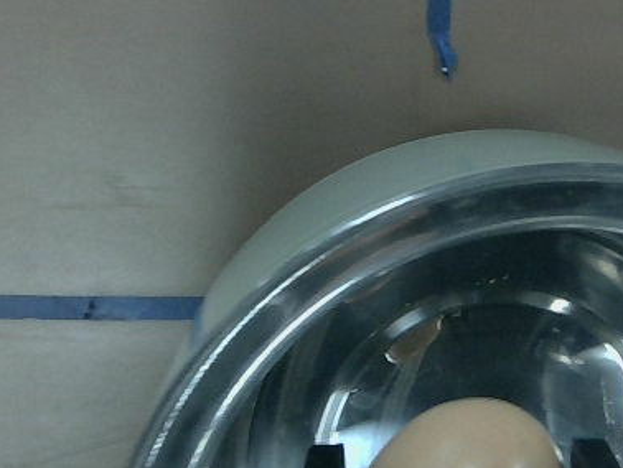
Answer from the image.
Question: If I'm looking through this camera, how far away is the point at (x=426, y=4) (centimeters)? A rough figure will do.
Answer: Approx. 31 centimeters.

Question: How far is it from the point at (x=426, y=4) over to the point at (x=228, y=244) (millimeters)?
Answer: Approx. 129 millimeters.

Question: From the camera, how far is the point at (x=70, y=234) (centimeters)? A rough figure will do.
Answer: Approx. 33 centimeters.

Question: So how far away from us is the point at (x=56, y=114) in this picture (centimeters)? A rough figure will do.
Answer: Approx. 32 centimeters.

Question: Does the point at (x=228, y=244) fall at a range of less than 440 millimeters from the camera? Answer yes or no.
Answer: Yes.

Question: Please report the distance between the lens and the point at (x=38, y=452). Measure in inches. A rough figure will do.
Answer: Approx. 13 inches.

